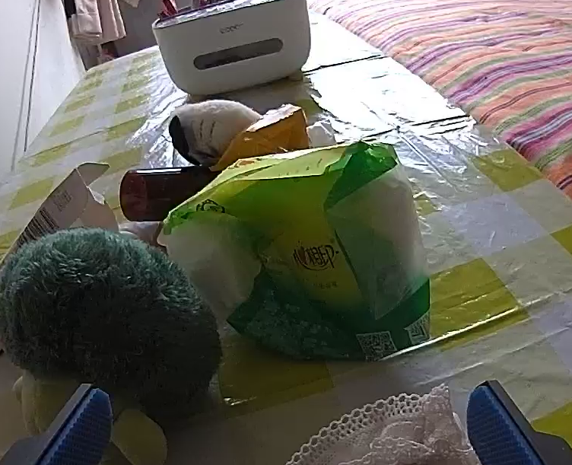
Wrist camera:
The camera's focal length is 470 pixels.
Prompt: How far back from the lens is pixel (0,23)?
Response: 97.0 cm.

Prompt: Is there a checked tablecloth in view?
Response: Yep.

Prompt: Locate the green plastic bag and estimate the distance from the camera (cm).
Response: (323,253), 22.1 cm

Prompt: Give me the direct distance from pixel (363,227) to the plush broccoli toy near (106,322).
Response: 11.5 cm.

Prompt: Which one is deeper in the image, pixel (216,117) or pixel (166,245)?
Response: Pixel (216,117).

